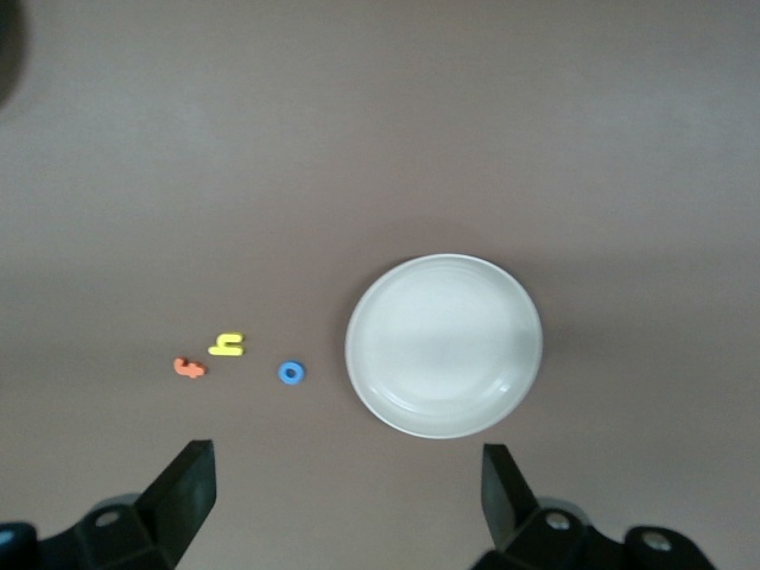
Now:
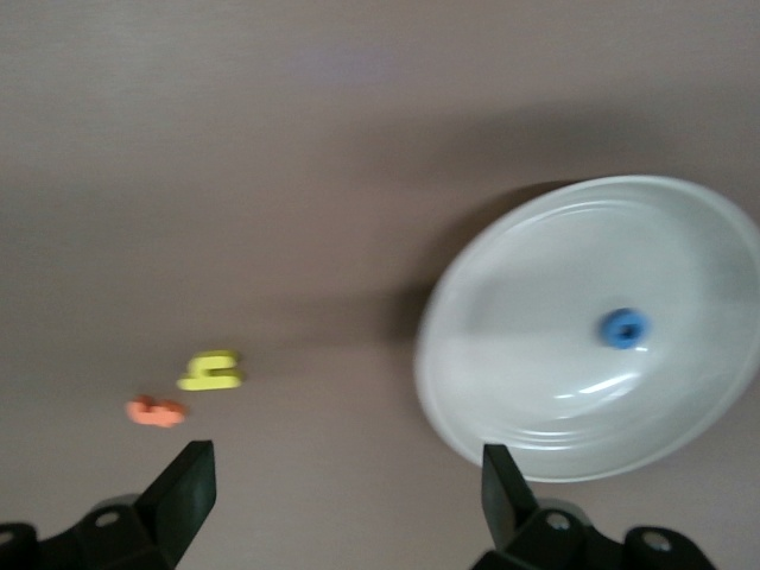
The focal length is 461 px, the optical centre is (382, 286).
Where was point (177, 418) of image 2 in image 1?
[203, 372]
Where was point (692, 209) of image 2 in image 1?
[495, 276]
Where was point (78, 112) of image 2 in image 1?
[189, 196]
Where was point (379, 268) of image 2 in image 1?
[331, 293]
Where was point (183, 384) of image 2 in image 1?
[211, 349]
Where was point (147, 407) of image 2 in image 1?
[185, 363]
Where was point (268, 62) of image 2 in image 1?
[286, 184]
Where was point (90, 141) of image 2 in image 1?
[191, 211]
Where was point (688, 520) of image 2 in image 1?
hidden
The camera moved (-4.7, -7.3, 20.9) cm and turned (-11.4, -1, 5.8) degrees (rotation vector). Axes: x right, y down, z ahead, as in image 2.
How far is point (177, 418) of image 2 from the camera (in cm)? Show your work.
Match in image 1: (203, 372)
Lens distortion: small
Corrected for the turn = (203, 372) rotated by (11.4, 1, -5.8) degrees = (221, 296)
Shift in y = 296 − 418 = -122 px
Pixels from centre = 296 − 286 = 10 px
Depth = (focal length × move down − pixels from centre × move ahead) / shift = (461 × (-7.3) − 10 × 20.9) / (-122) = (-3365.3 − 209) / (-122) = -3574.3 / (-122) = 29.3 cm
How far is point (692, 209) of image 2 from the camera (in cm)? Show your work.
Match in image 1: (495, 276)
Lens distortion: small
Corrected for the turn = (495, 276) rotated by (11.4, 1, -5.8) degrees = (500, 170)
Shift in x = 500 − 692 = -192 px
Pixels from centre = 500 − 382 = 118 px
Depth = (focal length × move right − pixels from centre × move ahead) / shift = (461 × (-4.7) − 118 × 20.9) / (-192) = (-2166.7 − 2466.2) / (-192) = -4632.9 / (-192) = 24.1 cm
